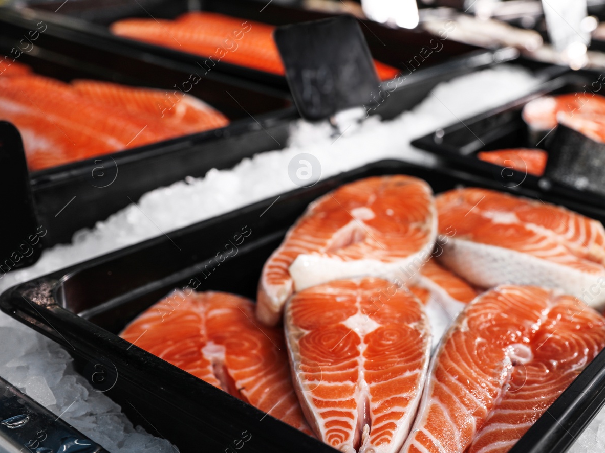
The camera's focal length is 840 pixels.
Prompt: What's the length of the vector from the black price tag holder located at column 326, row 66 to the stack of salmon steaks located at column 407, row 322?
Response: Approx. 35.2 cm

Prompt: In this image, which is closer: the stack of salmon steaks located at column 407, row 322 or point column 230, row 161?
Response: The stack of salmon steaks located at column 407, row 322

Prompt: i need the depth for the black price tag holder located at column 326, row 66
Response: Approx. 80.3 cm

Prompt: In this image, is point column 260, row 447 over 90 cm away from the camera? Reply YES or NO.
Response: NO

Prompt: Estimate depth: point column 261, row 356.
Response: Approx. 55.2 cm

